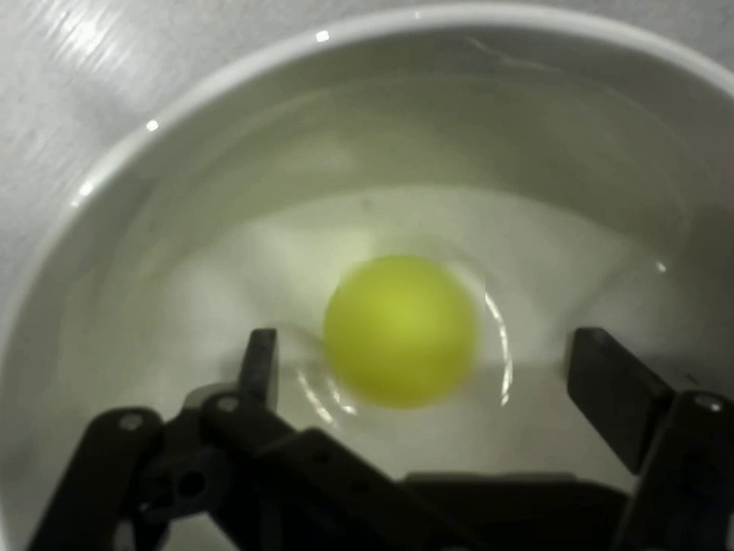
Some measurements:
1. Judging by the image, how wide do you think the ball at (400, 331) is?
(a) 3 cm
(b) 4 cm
b
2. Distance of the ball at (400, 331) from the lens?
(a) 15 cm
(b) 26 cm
a
